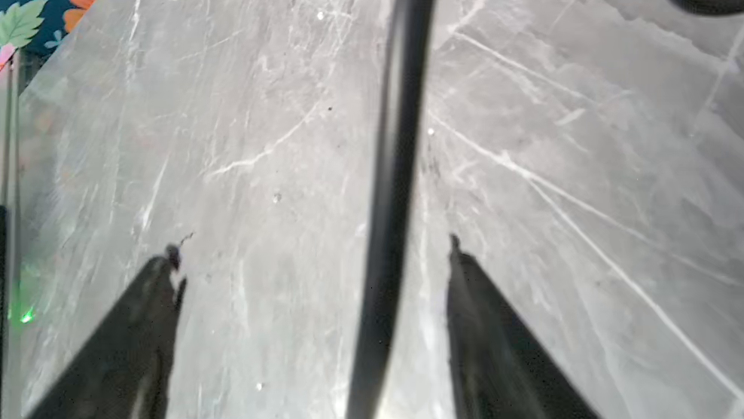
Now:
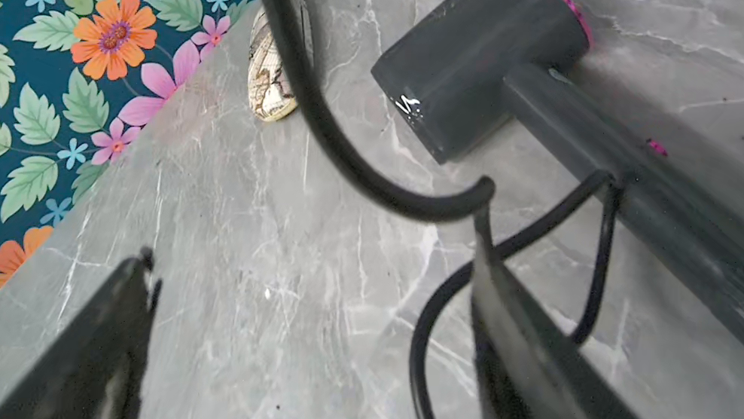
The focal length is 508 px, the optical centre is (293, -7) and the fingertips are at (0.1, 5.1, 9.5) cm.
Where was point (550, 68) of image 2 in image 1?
out of view
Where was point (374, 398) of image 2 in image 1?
[428, 102]
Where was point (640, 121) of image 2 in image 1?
out of view
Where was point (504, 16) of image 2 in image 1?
out of view
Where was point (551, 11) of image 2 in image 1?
out of view
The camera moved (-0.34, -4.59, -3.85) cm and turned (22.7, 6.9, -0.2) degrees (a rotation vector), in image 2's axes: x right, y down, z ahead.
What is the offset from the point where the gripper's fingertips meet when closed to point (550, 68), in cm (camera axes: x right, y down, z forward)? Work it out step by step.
In image 1: out of view, so can't triangulate
Depth ~ 28.0 cm
Right of the camera ~ 14.1 cm
Down from the camera ~ 3.9 cm
Offset = (right, down, depth) - fingertips = (14.1, 3.9, 28.0) - (0.1, 5.1, 9.5) = (14.0, -1.2, 18.5) cm
Between the fingers? no
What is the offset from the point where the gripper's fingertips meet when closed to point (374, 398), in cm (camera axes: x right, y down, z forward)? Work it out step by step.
In image 1: (428, 102)
Lens distortion: small, but non-square pixels can throw off triangulation
Depth ~ 25.2 cm
Right of the camera ~ 4.0 cm
Down from the camera ~ 18.8 cm
Offset = (right, down, depth) - fingertips = (4.0, 18.8, 25.2) - (0.1, 5.1, 9.5) = (3.9, 13.7, 15.7) cm
Between the fingers? no
